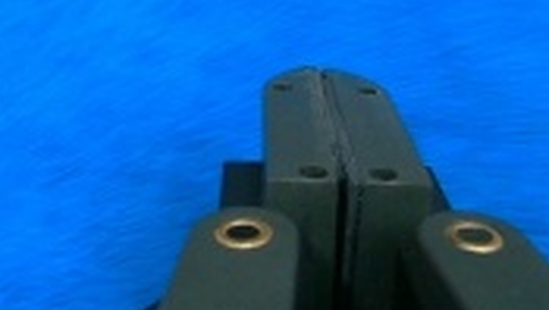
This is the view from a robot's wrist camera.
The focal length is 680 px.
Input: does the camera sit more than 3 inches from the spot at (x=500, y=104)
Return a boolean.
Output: true
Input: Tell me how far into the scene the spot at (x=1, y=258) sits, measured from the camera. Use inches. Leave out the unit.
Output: 6.3
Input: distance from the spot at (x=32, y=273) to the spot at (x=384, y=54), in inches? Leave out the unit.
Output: 3.9
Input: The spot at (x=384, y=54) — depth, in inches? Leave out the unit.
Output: 6.8
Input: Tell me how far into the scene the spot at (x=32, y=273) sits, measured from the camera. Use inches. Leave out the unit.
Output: 6.2
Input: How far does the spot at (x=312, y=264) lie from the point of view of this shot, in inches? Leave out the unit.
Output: 3.2
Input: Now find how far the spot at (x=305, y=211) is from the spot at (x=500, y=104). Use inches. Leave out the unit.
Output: 3.9
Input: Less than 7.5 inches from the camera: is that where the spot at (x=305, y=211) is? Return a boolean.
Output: true
